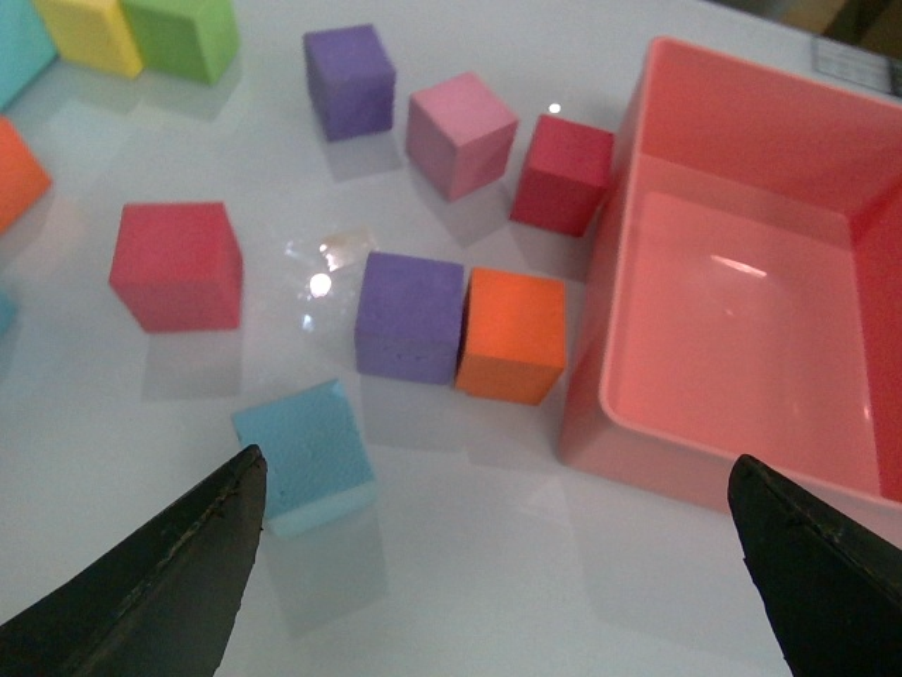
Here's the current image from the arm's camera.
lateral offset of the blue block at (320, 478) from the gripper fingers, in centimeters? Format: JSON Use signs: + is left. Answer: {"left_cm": 7.3}
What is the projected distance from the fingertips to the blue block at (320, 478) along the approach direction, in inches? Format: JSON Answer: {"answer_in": 5.1}
